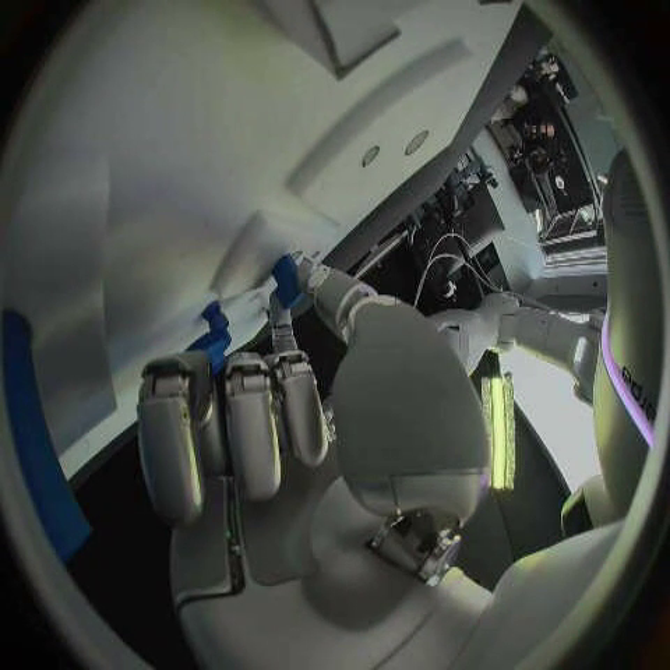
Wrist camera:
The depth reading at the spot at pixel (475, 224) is 105.6 cm.
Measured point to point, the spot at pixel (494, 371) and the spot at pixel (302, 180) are 85.0 cm apart.
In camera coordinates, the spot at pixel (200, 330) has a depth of 12.7 cm.
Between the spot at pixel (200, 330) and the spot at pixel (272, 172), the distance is 11.3 cm.
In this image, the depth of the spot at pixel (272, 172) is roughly 6.4 cm.
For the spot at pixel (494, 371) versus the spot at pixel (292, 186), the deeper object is the spot at pixel (494, 371).
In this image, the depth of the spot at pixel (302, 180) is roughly 7.8 cm.
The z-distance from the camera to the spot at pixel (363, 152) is 8.1 cm.
